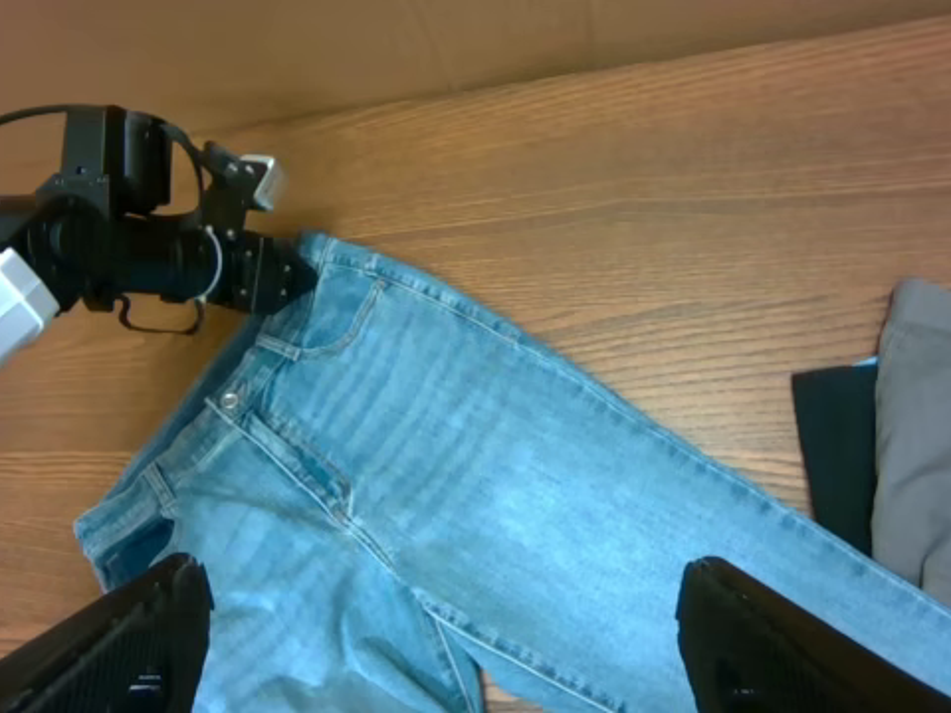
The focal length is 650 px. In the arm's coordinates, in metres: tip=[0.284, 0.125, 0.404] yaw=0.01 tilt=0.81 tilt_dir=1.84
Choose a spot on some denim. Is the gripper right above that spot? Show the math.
Denim: pixel (444, 517)
Where the gripper would land: (590, 585)
Offset right in the image ~ -0.112 m
Offset up in the image ~ 0.051 m
Image right, in the arm's axes = (cos(yaw), sin(yaw)) = (cos(0.01), sin(0.01)) = (1.000, 0.010)
Image up, in the arm's axes = (-sin(yaw), cos(yaw)) = (-0.010, 1.000)
Move = offset right * image right + offset up * image up = -0.112 * (1.000, 0.010) + 0.051 * (-0.010, 1.000) = (-0.113, 0.050) m
Target = tip + move = (0.284, 0.125) + (-0.113, 0.050) = (0.171, 0.175) m
Length of the move = sqrt((-0.113)**2 + 0.050**2) = 0.124 m
Lined up (within 0.02 m)? 0.124 >= 0.02, so no
